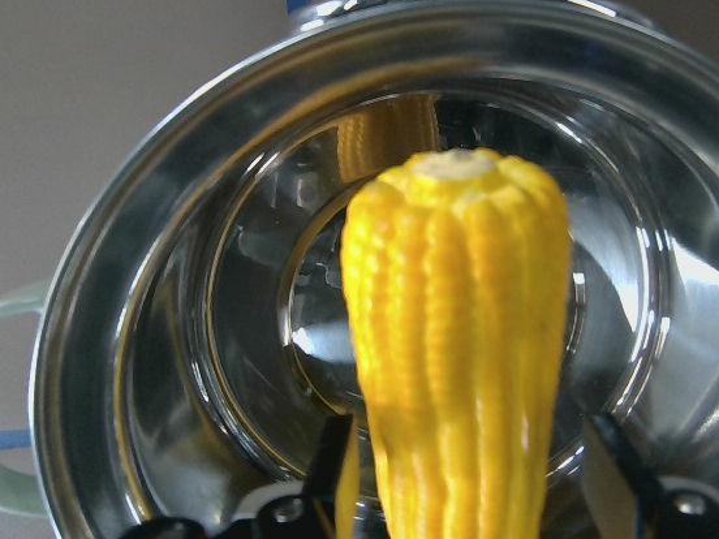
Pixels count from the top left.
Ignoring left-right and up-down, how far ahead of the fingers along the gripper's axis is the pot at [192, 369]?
6.1 centimetres.

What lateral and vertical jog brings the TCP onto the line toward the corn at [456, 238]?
0.4 centimetres to the left, then 5.7 centimetres up.

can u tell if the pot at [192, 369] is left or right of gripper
Left.

